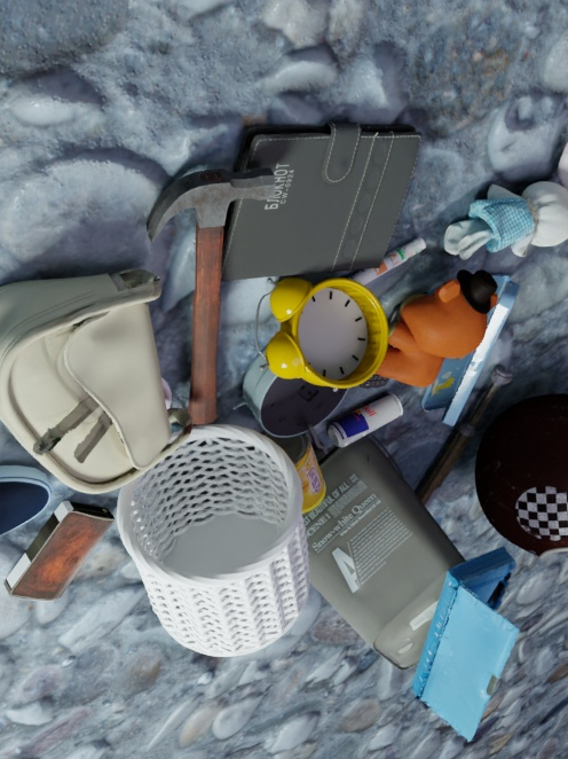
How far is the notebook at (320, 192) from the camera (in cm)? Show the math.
Endpoints: (229, 207), (403, 206)
Physical size ≈ 17.1 cm
Apparent size = √((403 - 229)² + (207 - 206)²) = 174 px
Focal length ≈ 1050 px
Distance = focal length × physical size / apparent size = 1050 × 17.1 / 174 = 103.2 cm
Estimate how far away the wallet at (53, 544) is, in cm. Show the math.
Endpoints: (91, 505), (24, 598)
Physical size ≈ 12.4 cm
Apparent size = √((91 - 24)² + (598 - 505)²) = 115 px
Distance = focal length × physical size / apparent size = 1050 × 12.4 / 115 = 113.2 cm
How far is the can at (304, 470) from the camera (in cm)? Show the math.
Endpoints: (276, 436), (309, 512)
Physical size ≈ 9.8 cm
Apparent size = √((309 - 276)² + (512 - 436)²) = 83 px
Distance = focal length × physical size / apparent size = 1050 × 9.8 / 83 = 124.0 cm
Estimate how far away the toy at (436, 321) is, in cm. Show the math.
Endpoints: (378, 374), (496, 283)
Physical size ≈ 17.2 cm
Apparent size = √((496 - 378)² + (374 - 283)²) = 149 px
Distance = focal length × physical size / apparent size = 1050 × 17.2 / 149 = 121.2 cm
